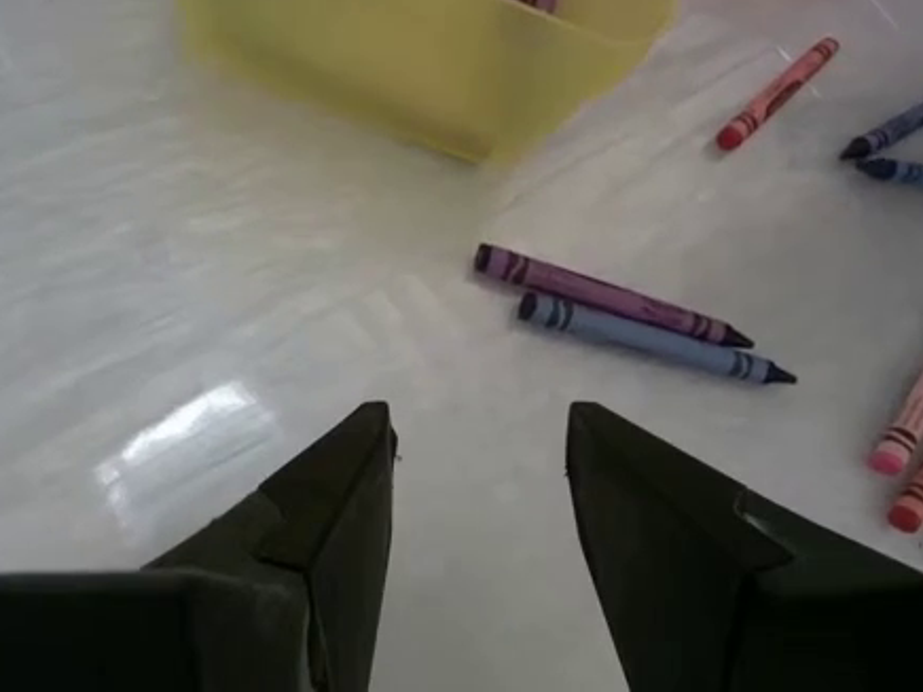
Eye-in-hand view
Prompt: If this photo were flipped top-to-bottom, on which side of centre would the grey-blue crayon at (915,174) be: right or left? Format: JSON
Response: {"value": "right"}

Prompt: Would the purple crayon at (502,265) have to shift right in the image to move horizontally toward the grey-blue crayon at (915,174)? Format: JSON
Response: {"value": "yes"}

